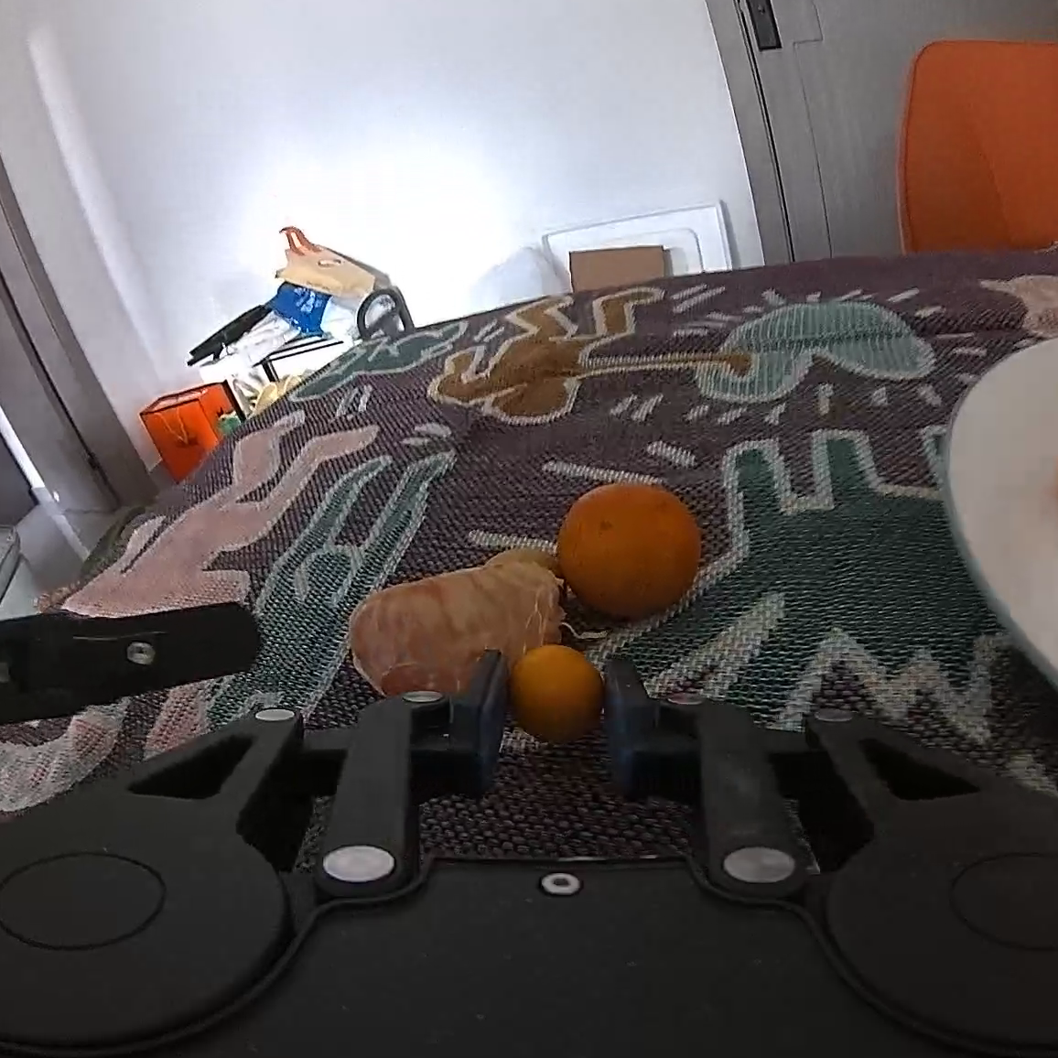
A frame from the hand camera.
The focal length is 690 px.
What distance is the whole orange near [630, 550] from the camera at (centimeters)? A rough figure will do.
The whole orange near [630, 550] appears at a camera distance of 19 cm.

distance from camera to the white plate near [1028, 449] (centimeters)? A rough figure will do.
The depth of the white plate near [1028, 449] is 18 cm.

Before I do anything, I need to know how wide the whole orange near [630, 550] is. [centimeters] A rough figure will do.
The width across the whole orange near [630, 550] works out to 4 cm.

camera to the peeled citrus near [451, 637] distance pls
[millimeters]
The peeled citrus near [451, 637] is at a depth of 191 mm.

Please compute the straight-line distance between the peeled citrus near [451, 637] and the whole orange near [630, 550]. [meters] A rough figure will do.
The Euclidean distance from the peeled citrus near [451, 637] to the whole orange near [630, 550] measures 0.06 m.

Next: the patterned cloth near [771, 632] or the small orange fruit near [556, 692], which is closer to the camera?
In the comparison between the patterned cloth near [771, 632] and the small orange fruit near [556, 692], the closer to the camera is the small orange fruit.

